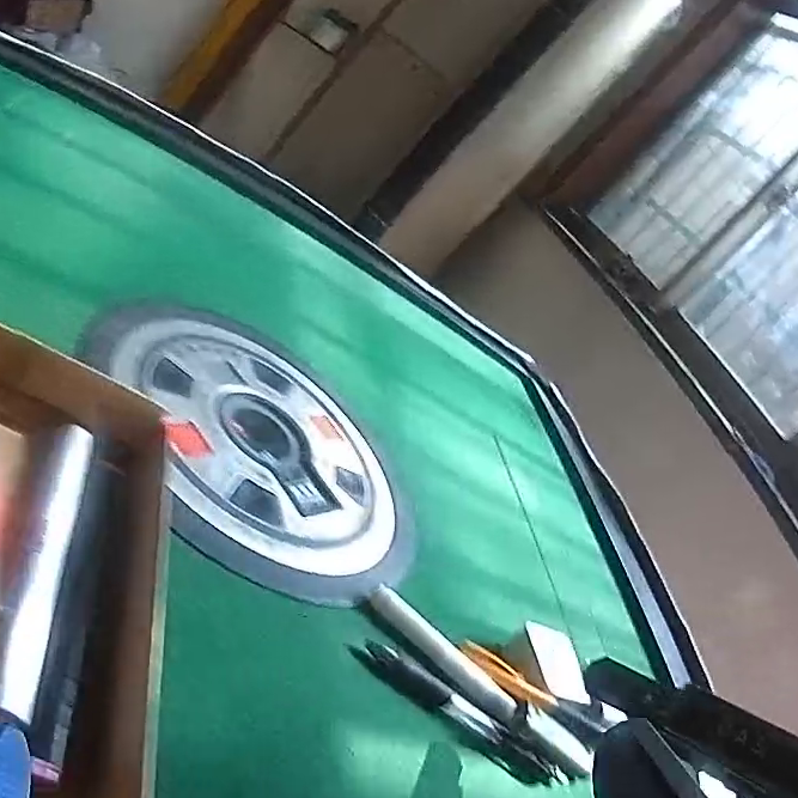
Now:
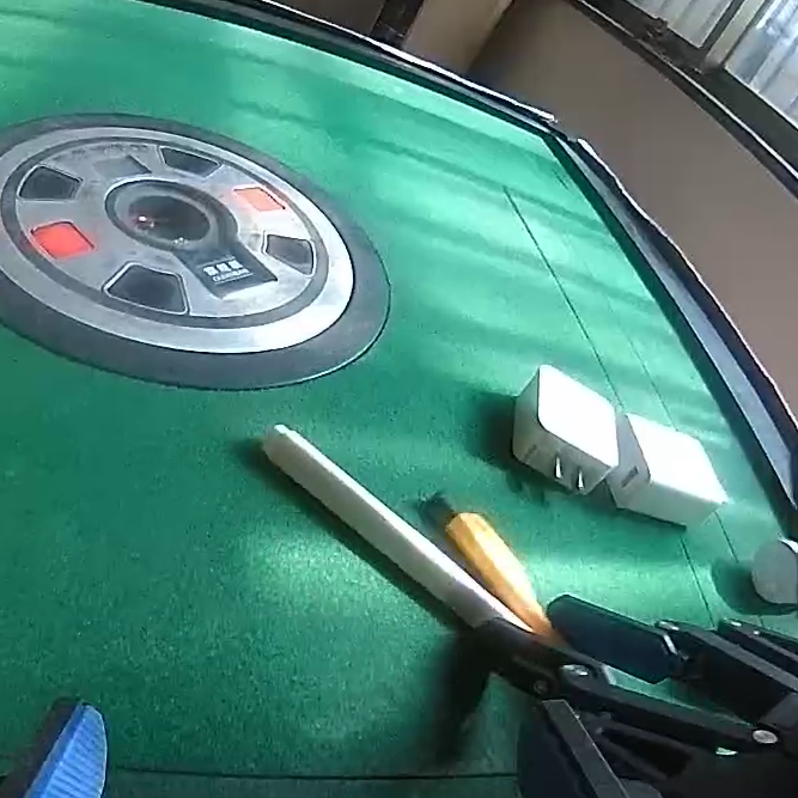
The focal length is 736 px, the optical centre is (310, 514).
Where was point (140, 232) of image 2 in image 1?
[243, 443]
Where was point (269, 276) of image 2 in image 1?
[337, 505]
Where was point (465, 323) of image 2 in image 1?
[470, 566]
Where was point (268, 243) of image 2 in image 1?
[334, 472]
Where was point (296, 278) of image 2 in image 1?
[355, 509]
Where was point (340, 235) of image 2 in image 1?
[383, 472]
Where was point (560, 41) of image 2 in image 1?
[530, 260]
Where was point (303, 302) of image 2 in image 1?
[361, 533]
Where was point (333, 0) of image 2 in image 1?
[327, 177]
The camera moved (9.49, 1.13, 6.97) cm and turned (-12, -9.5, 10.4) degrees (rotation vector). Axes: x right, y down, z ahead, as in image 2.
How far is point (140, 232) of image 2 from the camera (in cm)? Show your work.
In image 1: (243, 443)
Lens distortion: too large to triangulate
Estimated depth ≈ 31.8 cm
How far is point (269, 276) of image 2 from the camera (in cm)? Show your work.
In image 1: (337, 505)
Lens distortion: too large to triangulate
Estimated depth ≈ 33.2 cm
